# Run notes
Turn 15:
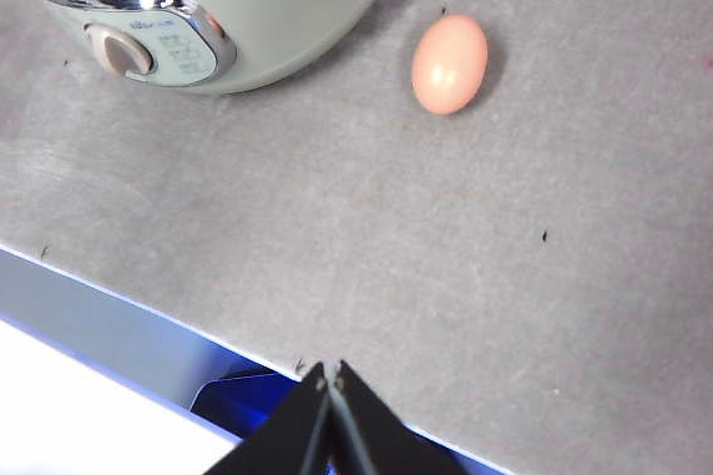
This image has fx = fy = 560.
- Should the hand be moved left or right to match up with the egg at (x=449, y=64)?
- right
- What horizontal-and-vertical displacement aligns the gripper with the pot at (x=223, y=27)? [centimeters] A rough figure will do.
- left: 6 cm, up: 8 cm
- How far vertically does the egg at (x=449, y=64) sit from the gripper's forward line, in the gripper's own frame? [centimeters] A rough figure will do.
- up: 6 cm
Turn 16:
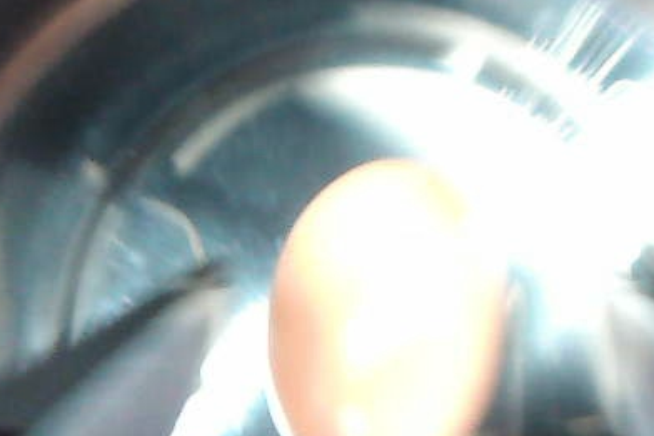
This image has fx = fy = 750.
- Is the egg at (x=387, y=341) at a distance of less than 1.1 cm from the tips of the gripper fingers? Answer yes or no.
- no
